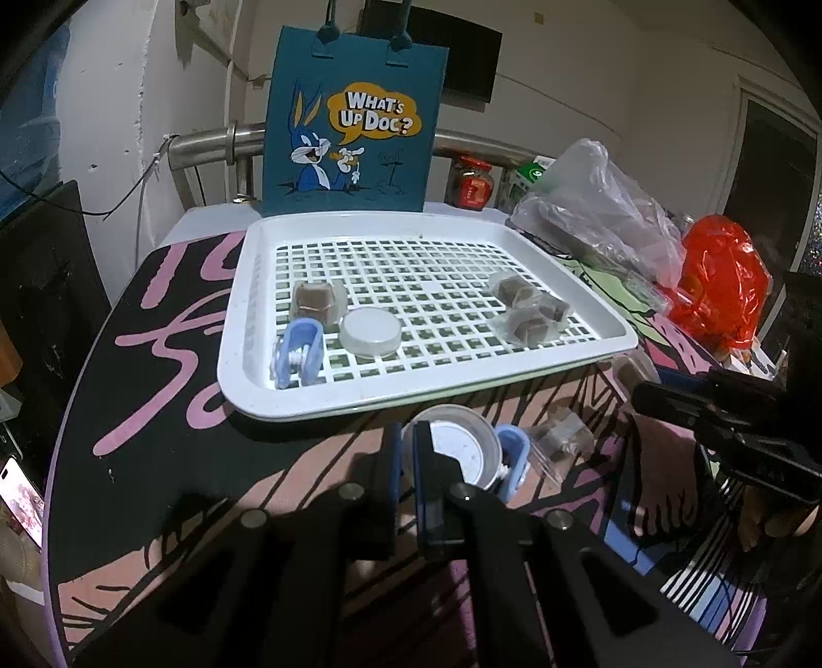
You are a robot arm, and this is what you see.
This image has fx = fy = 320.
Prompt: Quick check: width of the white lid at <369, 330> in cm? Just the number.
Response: 3.8

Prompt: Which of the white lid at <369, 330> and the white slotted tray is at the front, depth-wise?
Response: white lid

